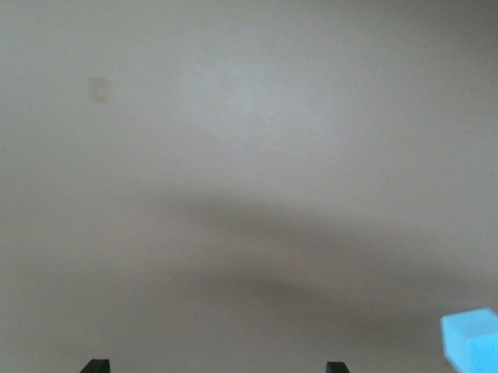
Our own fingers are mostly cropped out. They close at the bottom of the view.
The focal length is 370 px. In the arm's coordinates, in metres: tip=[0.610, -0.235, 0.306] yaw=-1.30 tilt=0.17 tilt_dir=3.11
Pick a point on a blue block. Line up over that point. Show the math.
Blue block: pixel (479, 338)
Going straight down, the gripper lands at: (247, 216)
Error right in the image: about 0.276 m
Error up in the image: about -0.138 m
Image right, in the arm's axes = (cos(yaw), sin(yaw)) = (cos(-1.30), sin(-1.30)) = (0.267, -0.964)
Image up, in the arm's axes = (-sin(yaw), cos(yaw)) = (0.964, 0.267)
Move = error right * image right + error up * image up = 0.276 * (0.267, -0.964) + (-0.138) * (0.964, 0.267) = (-0.059, -0.303) m
New position = tip + move = (0.610, -0.235) + (-0.059, -0.303) = (0.551, -0.538) m
Distance to move = sqrt((-0.059)^2 + (-0.303)^2) = 0.309 m
Lined up to begin with (within 0.02 m)? 0.309 >= 0.02, so no
